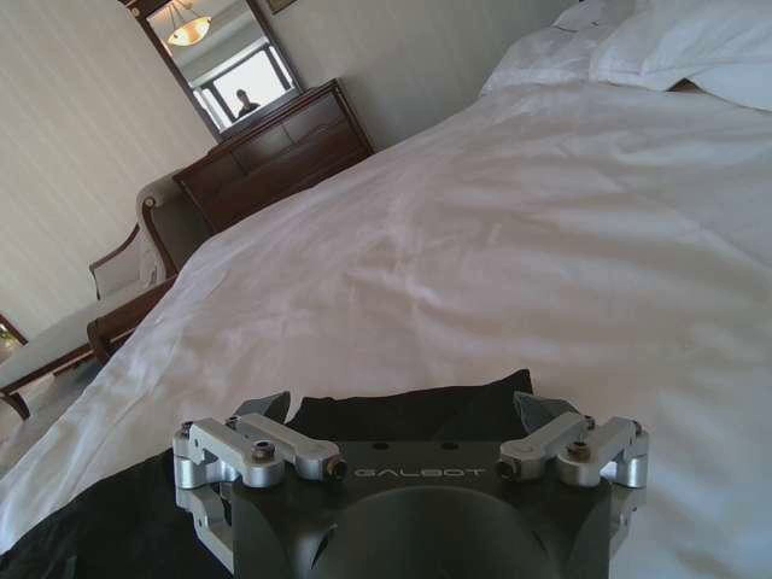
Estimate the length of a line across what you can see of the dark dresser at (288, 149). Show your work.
Real size ~ 113.6 cm
Edge pixels: (192, 199), (354, 116)
Apparent size = sqrt((354 - 192)**2 + (199 - 116)**2) = 182 px
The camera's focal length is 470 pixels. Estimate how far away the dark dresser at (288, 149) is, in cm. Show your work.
Distance from the camera = focal length * real size / apparent size = 470 * 113.6 / 182 = 293.4 cm
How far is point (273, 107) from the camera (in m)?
3.156
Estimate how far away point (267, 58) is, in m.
3.039
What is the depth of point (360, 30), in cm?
301.7
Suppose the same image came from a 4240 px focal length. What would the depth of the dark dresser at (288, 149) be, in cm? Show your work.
Distance from the camera = focal length * real size / apparent size = 4240 * 113.6 / 182 = 2646.5 cm
